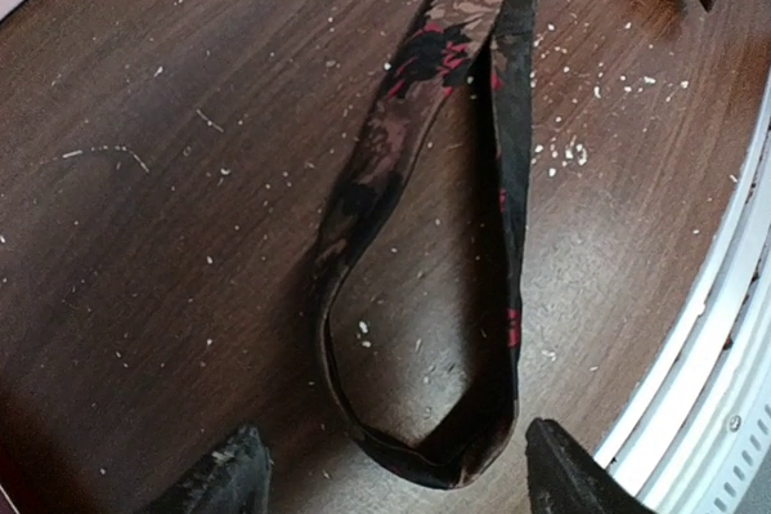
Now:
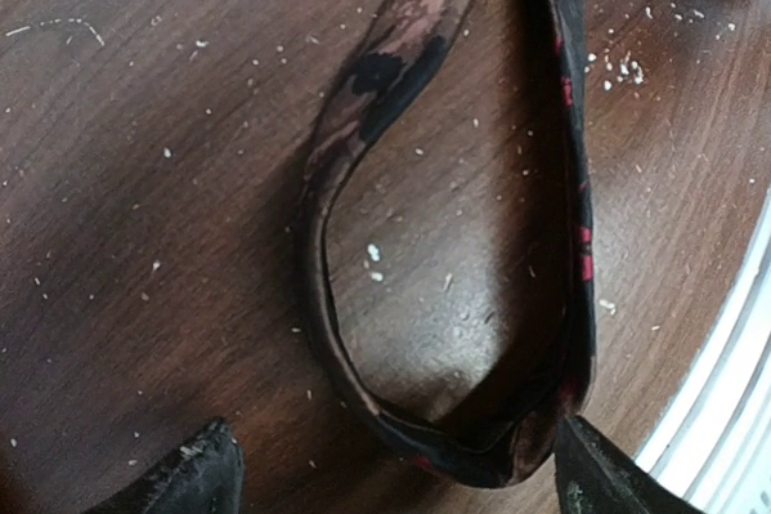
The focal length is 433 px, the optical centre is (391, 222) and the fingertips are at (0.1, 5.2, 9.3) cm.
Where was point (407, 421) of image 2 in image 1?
[389, 444]
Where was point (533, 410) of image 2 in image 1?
[479, 436]
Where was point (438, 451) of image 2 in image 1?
[407, 465]
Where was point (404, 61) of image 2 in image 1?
[376, 191]
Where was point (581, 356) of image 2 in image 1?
[510, 399]
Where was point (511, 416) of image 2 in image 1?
[465, 440]
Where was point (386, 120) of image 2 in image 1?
[365, 242]
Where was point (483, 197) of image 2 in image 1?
[444, 281]
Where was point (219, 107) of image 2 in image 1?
[244, 224]
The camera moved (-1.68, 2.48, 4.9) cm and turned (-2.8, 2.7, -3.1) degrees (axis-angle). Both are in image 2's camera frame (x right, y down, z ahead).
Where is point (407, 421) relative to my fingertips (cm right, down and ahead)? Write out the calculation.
Same point in image 1: (389, 444)
Lens distortion: too large to triangulate
Estimated depth ≈ 10.8 cm
Right of the camera ≈ 0.4 cm
Down from the camera ≈ 5.3 cm
From the fingertips = (right, down, depth) − fingertips = (0.4, 5.3, 10.8) − (0.1, 5.2, 9.3) = (0.3, 0.1, 1.5) cm
Would the fingertips close on that exact spot? maybe
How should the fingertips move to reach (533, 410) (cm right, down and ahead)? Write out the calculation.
Same point in image 1: (479, 436)
Lens distortion: large, but it has little effect on this depth
With the camera's turn undone = (479, 436) rotated by (2.8, -2.7, 3.1) degrees = (445, 412)
Parallax in x = 445 − 533 = -88 px
Pixels from centre = 445 − 391 = 54 px
Depth = (focal length × move right − pixels from centre × move ahead) / parallax = (433 × (-1.68) − 54 × 4.9) / (-88) = (-727.44 − 264.6) / (-88) = -992.04 / (-88) = 11.3 cm
Right of the camera ≈ 4.1 cm
Down from the camera ≈ 5.4 cm
From the fingertips = (right, down, depth) − fingertips = (4.1, 5.4, 11.3) − (0.1, 5.2, 9.3) = (4.0, 0.2, 2.0) cm
Would the fingertips close on that exact spot? no
